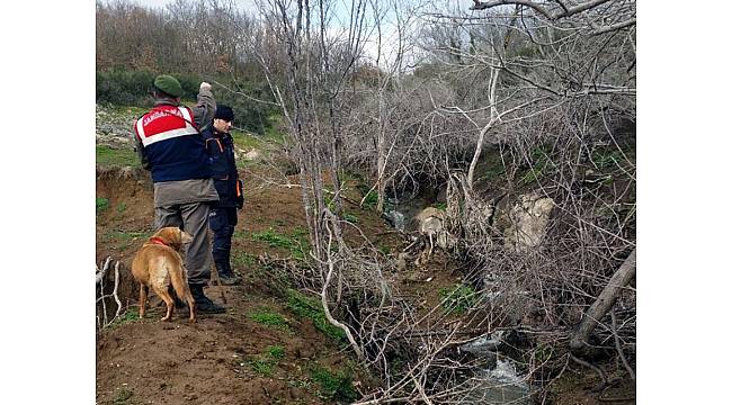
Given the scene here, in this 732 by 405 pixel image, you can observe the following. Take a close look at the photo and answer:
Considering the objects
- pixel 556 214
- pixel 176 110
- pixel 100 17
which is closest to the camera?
pixel 176 110

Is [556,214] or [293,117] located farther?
[556,214]

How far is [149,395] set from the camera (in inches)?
171

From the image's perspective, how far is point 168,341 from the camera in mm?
4930

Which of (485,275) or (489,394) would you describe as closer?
(489,394)

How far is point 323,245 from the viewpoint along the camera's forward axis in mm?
6551

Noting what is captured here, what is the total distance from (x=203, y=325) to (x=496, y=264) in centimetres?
377

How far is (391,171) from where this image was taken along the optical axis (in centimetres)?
1419

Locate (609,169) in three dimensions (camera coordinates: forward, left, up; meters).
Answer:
(9.98, -3.62, 0.49)

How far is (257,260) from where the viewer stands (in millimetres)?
8117

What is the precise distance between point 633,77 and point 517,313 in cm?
285

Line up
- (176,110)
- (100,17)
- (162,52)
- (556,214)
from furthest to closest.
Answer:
(162,52) → (100,17) → (556,214) → (176,110)

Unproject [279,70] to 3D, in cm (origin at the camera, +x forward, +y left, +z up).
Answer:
(649, 83, 128)

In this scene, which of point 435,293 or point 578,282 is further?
point 435,293

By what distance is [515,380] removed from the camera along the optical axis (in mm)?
6969

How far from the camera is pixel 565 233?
23.9 ft

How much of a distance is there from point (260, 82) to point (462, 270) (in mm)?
3996

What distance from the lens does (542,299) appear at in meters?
6.94

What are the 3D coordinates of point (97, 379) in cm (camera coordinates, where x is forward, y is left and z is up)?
(448, 179, -118)

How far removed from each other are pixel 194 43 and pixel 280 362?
869cm

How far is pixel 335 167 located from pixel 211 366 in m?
2.46

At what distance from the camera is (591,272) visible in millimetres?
6535

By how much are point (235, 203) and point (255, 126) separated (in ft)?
30.9
